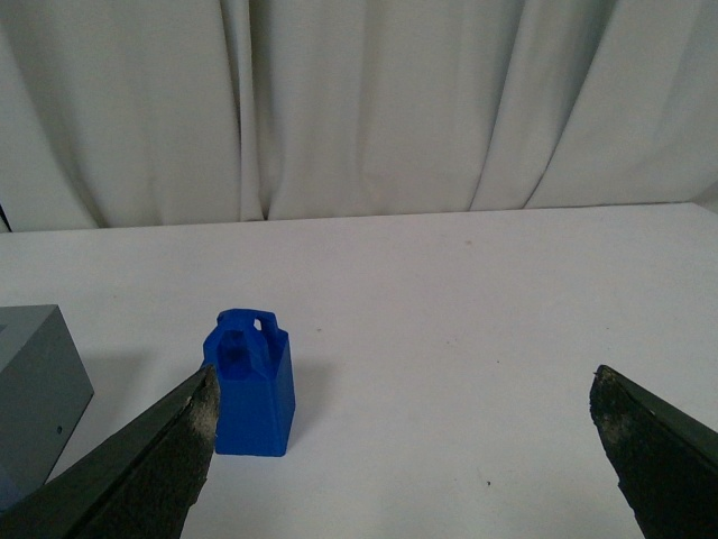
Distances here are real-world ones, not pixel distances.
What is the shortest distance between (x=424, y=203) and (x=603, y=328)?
29.4 centimetres

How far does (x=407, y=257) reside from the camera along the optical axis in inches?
20.53

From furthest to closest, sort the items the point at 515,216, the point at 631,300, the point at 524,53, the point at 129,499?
the point at 515,216 > the point at 524,53 > the point at 631,300 > the point at 129,499

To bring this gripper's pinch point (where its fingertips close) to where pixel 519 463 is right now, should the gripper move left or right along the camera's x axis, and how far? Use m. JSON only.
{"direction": "right", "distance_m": 0.095}

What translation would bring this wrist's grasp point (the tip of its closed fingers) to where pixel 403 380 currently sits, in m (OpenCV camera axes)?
(0.026, 0.060, 0.250)

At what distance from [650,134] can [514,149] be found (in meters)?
0.181

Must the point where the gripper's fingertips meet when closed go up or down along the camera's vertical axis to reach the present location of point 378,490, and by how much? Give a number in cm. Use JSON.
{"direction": "down", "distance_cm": 10.8}

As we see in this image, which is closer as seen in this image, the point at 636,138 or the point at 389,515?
the point at 389,515

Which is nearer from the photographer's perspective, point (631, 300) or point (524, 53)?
point (631, 300)

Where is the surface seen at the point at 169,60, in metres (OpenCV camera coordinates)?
(-0.198, -0.224, 0.462)

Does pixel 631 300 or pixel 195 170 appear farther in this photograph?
pixel 195 170

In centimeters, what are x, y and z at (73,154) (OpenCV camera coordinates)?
(-34.4, -14.5, 53.1)

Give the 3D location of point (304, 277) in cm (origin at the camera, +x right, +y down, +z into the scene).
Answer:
(-5.9, 0.3, 48.1)

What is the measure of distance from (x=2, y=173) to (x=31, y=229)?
80 mm

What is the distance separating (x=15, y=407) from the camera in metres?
0.240

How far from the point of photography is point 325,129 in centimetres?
53.5

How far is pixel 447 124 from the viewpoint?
0.552 metres

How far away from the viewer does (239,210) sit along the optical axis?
59.0 cm

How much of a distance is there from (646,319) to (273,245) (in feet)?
1.335

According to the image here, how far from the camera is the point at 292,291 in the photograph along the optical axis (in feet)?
1.511

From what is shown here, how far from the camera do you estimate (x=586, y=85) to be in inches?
20.39

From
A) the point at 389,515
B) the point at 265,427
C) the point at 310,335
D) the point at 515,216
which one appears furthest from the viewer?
the point at 515,216

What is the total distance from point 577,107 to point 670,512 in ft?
1.837

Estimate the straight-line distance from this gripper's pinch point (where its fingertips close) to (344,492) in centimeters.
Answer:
20.0

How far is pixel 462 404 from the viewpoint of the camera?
0.329 metres

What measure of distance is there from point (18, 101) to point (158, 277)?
9.44 inches

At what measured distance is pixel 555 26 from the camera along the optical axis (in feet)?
1.610
